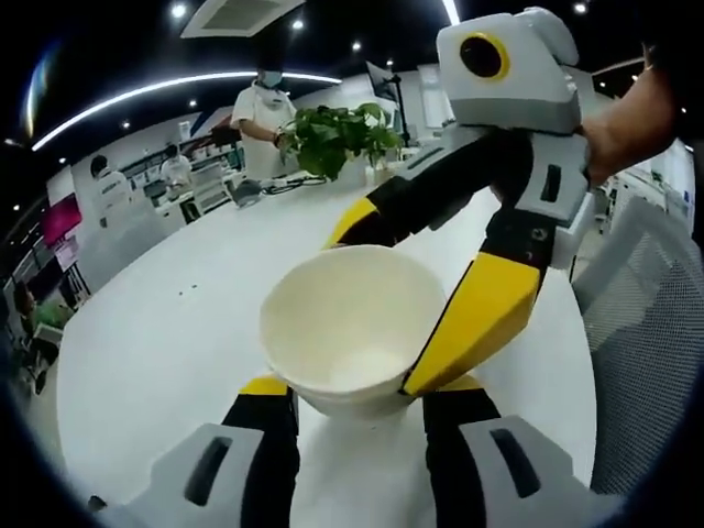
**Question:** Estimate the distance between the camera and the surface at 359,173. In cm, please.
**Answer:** 73.6 centimeters

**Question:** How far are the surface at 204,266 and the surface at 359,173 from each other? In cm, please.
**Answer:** 55.2 centimeters

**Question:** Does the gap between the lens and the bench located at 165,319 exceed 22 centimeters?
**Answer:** yep

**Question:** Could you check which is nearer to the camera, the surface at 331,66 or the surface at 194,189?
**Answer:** the surface at 194,189

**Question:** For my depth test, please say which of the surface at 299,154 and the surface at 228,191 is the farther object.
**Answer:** the surface at 228,191

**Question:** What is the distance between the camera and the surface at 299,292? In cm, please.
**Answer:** 10.1 centimeters

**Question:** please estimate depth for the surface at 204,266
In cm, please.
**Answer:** 43.5 centimeters

